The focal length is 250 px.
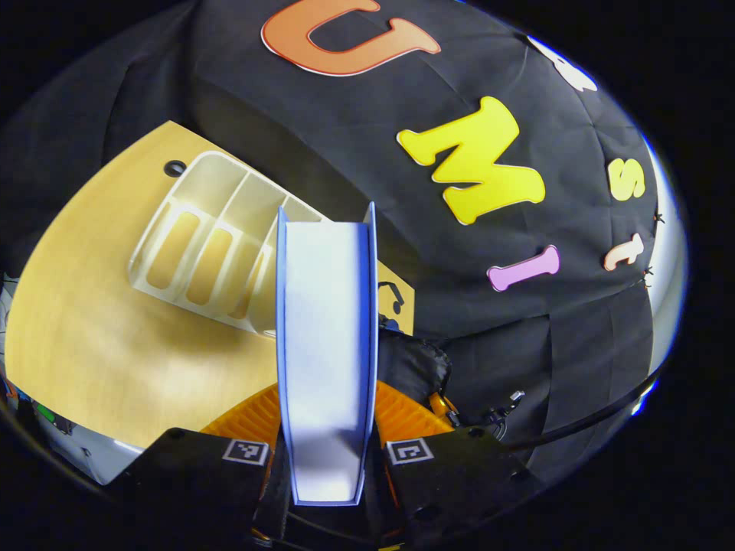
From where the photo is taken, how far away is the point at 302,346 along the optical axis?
0.10m

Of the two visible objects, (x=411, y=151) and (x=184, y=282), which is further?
(x=411, y=151)

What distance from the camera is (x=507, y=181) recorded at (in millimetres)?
520

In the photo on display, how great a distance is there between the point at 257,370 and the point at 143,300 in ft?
0.89

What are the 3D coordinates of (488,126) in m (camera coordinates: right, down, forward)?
(0.296, -0.381, 0.407)

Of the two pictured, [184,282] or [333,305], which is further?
[184,282]

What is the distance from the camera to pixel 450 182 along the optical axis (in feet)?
1.85

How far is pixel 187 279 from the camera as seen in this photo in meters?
0.35

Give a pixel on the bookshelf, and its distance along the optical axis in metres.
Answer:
(201,245), 0.378 metres

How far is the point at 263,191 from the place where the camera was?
1.154ft

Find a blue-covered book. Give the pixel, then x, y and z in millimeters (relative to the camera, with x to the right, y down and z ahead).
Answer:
(325, 337), at (-17, 30, 98)

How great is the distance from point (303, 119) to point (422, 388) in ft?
2.52

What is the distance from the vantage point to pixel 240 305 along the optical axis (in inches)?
16.80

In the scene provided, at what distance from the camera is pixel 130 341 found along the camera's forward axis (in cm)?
23.3

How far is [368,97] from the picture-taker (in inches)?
15.21

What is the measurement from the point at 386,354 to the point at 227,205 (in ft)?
1.66

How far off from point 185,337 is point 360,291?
0.39 m

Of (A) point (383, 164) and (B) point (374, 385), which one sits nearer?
(B) point (374, 385)

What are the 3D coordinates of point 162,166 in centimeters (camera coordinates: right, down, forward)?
(-42.4, -27.6, 33.0)

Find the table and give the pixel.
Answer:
[86, 344]
